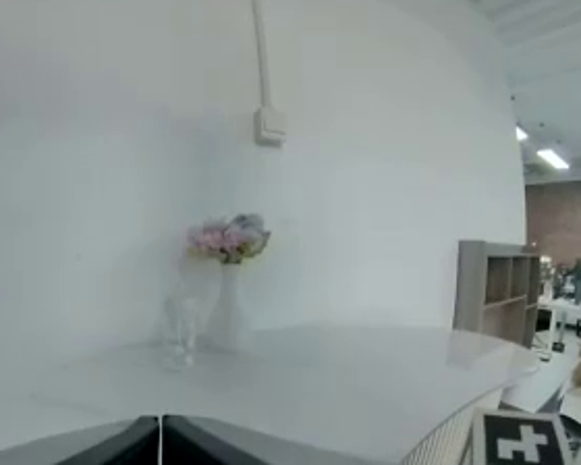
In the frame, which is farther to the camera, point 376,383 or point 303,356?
point 303,356

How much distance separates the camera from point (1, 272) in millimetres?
489

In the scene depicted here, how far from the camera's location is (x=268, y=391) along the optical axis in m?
0.527

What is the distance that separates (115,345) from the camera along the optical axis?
2.070 ft

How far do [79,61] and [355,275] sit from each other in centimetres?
102.9

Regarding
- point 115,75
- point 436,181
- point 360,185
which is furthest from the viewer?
point 436,181

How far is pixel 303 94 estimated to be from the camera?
3.290ft

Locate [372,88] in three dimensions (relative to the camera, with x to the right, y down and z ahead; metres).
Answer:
(0.325, -0.529, 1.194)

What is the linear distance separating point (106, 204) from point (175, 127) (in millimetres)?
271

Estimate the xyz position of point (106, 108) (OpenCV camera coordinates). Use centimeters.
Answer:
(-42.6, -32.1, 65.8)

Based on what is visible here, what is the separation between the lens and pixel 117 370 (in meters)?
0.522

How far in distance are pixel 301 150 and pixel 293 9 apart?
525 millimetres

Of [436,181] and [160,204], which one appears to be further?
[436,181]

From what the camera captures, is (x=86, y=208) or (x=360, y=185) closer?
(x=86, y=208)

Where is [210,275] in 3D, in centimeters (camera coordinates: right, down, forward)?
(-20.0, 10.9, 78.4)

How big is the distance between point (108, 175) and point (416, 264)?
113.0cm

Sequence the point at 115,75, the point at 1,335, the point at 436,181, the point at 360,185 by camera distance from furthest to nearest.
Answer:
the point at 436,181
the point at 360,185
the point at 115,75
the point at 1,335

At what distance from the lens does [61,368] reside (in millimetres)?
548

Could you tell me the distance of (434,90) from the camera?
1452 millimetres

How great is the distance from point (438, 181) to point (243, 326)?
3.579 feet

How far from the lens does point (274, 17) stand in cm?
97.3

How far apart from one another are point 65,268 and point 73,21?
2.190 ft

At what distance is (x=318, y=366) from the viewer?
66.7 cm
